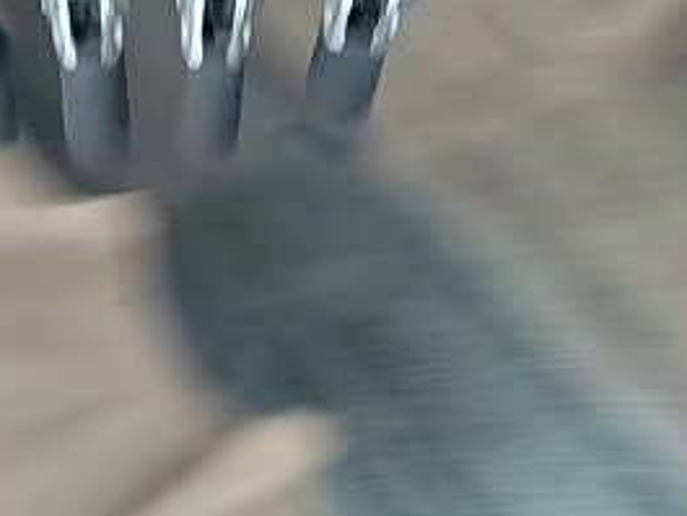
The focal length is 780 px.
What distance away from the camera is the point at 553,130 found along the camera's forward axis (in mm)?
600

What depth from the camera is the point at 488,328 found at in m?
0.619

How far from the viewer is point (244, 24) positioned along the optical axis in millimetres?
156

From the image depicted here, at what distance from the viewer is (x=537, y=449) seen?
2.018ft

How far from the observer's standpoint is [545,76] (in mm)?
600

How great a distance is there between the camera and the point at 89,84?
0.486 feet

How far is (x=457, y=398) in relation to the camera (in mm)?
629
